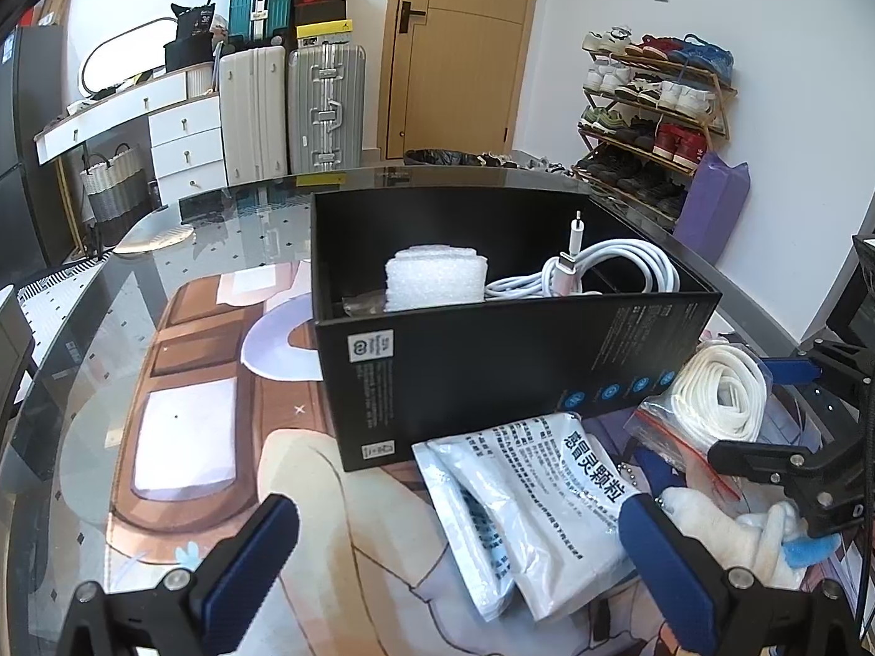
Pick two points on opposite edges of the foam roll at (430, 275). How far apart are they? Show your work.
Physical size ≈ 3.8 cm
Edges: (387, 280), (487, 270)
Size in the image = √((487 - 387)² + (280 - 270)²) = 100 px
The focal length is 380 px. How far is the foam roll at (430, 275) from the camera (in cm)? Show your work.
Distance = focal length × physical size / size in the image = 380 × 3.8 / 100 = 14.4 cm
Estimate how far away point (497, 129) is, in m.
2.172
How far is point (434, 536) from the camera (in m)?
0.134
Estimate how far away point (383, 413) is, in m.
0.129
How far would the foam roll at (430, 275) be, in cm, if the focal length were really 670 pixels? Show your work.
Distance = focal length × physical size / size in the image = 670 × 3.8 / 100 = 25.5 cm
